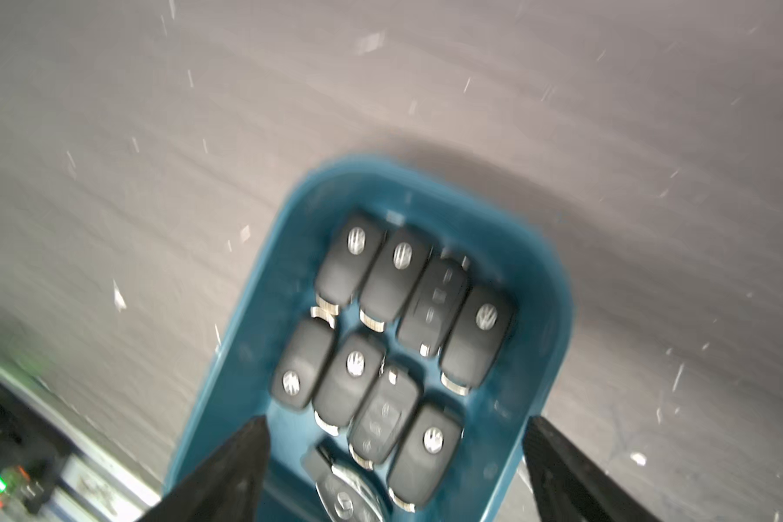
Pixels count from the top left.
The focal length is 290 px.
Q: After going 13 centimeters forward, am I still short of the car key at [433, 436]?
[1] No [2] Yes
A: 1
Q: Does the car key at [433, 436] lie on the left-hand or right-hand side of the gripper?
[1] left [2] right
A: 2
